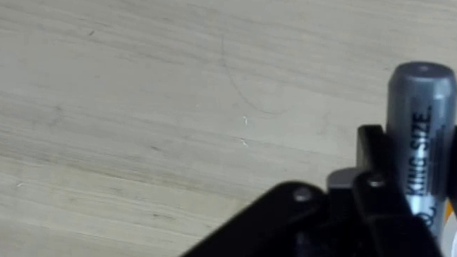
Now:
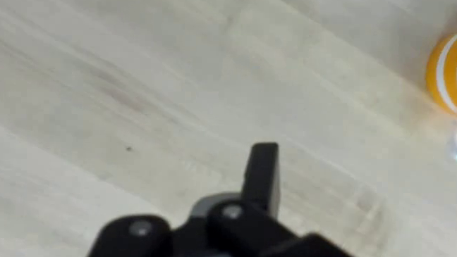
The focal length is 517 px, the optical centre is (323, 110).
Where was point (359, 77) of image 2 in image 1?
hidden
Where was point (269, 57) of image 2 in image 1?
out of view
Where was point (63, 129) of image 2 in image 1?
out of view
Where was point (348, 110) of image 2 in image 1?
out of view
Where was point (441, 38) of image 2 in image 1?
hidden
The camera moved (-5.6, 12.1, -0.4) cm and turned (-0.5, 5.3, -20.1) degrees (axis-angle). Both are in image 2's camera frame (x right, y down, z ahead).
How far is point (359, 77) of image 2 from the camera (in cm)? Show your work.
Match in image 1: hidden, so can't triangulate
Depth by eye ≈ 37.4 cm
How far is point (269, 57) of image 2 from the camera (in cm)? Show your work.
Match in image 1: out of view, so can't triangulate
Depth by eye ≈ 36.3 cm
